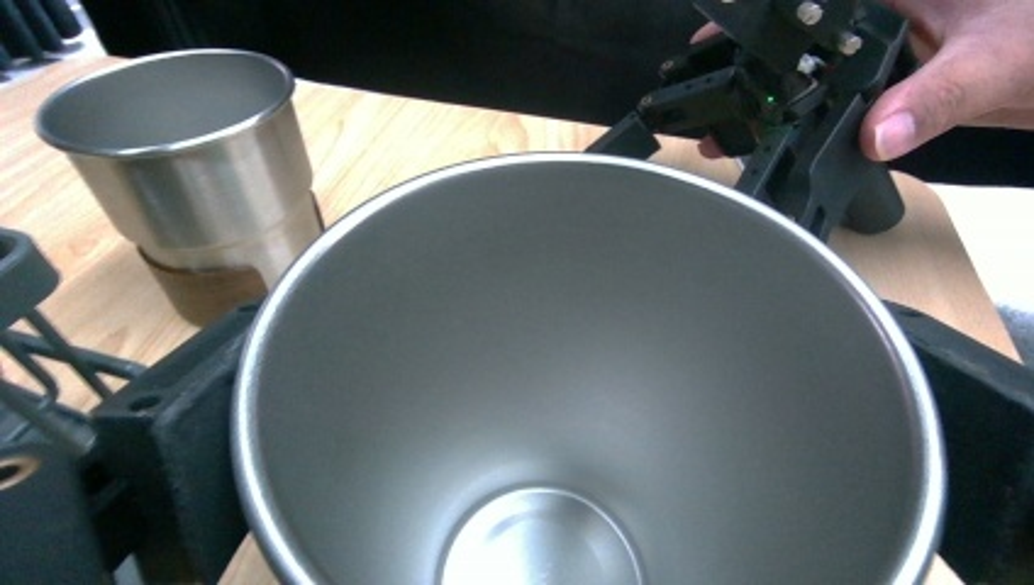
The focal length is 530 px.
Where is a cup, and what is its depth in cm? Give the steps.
Pixel: (206, 149)
Opposite edges: (117, 226), (293, 87)
Apparent span = √((293 - 117)² + (226 - 87)²) = 224 px
True span ≈ 7.5 cm
Depth = focal length · true span / apparent span = 530 · 7.5 / 224 = 17.7 cm
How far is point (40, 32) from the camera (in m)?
1.711
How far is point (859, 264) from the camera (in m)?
0.248
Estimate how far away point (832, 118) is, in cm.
18.0
